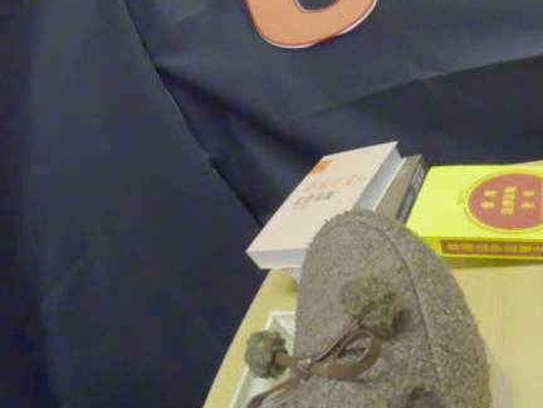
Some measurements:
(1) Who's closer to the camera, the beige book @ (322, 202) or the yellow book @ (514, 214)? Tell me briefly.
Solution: Should be the yellow book.
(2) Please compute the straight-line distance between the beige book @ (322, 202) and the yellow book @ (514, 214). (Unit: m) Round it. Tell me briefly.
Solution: Straight line: 0.29 metres.
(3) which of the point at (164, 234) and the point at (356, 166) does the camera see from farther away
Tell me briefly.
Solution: I think the point at (164, 234).
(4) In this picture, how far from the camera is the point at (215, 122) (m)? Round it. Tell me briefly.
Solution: Looks like 1.05 metres.
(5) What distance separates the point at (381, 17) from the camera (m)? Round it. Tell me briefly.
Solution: About 0.71 metres.
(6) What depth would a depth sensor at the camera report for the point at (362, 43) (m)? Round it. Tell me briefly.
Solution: It's 0.76 metres away.
